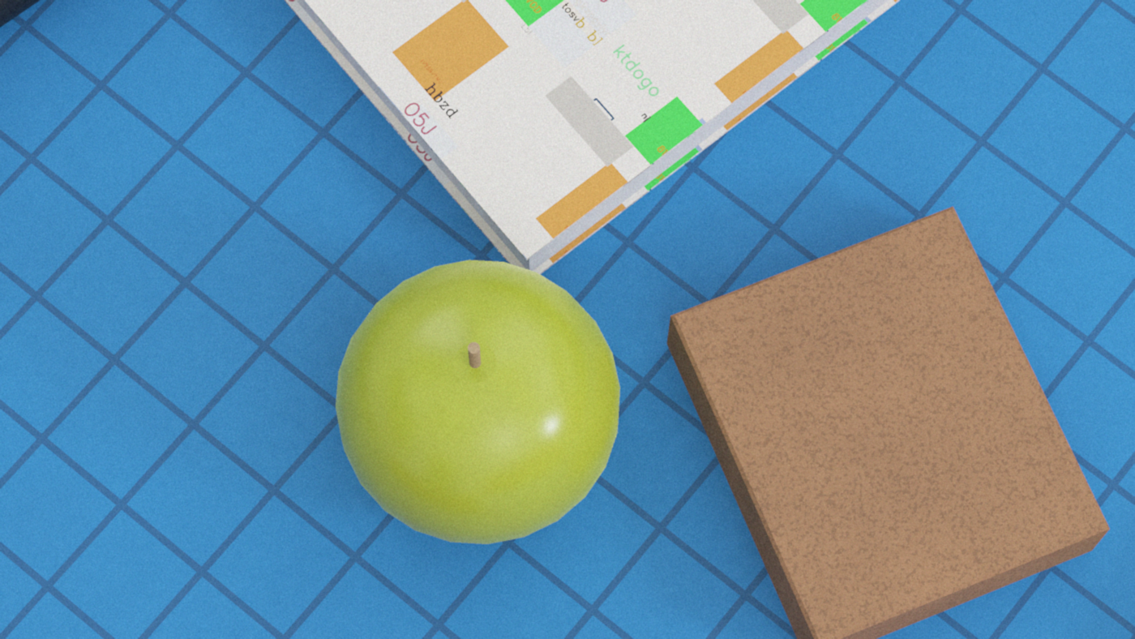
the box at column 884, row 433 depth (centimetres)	59.3
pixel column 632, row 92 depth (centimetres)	62.4
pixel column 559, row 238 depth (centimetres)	62.1
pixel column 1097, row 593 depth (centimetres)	60.4
